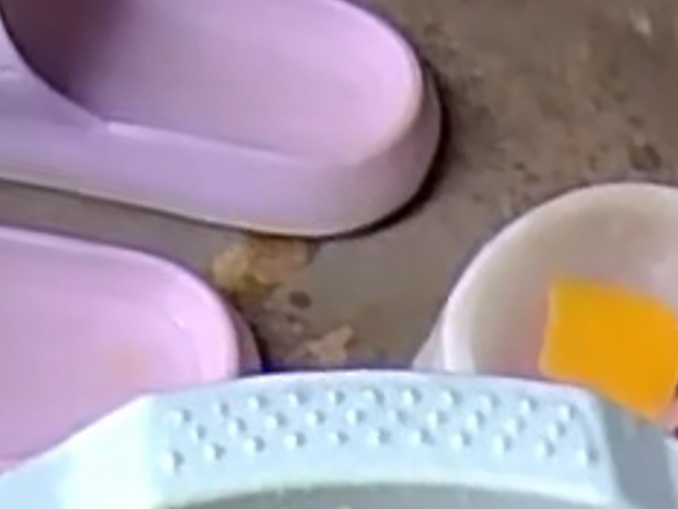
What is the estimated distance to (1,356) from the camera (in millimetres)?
529

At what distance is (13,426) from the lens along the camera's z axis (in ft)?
1.712

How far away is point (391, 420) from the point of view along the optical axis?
365 mm

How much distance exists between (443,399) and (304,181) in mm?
215

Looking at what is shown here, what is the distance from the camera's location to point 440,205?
1.957ft

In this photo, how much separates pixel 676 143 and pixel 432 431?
28.6 centimetres

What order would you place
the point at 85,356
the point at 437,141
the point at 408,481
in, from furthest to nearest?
the point at 437,141 → the point at 85,356 → the point at 408,481

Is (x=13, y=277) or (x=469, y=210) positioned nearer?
(x=13, y=277)

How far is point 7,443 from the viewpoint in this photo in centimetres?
51.9

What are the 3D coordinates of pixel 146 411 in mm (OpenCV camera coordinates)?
(-39, 32, 363)

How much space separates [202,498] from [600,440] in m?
0.080

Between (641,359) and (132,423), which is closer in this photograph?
(132,423)

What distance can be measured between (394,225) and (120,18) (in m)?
0.122

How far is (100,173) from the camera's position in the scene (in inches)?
22.66

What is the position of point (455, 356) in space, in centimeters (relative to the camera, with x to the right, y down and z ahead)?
(3.2, 2.9, 51.2)

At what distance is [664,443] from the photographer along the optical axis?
1.227 feet

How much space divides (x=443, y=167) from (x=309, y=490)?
0.262 metres

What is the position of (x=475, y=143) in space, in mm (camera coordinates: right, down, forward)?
(46, -37, 616)

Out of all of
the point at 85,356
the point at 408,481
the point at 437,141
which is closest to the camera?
the point at 408,481

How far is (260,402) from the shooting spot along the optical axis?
364mm

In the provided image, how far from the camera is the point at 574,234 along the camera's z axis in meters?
0.528

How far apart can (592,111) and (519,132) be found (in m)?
0.027

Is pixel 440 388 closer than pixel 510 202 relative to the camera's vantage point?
Yes
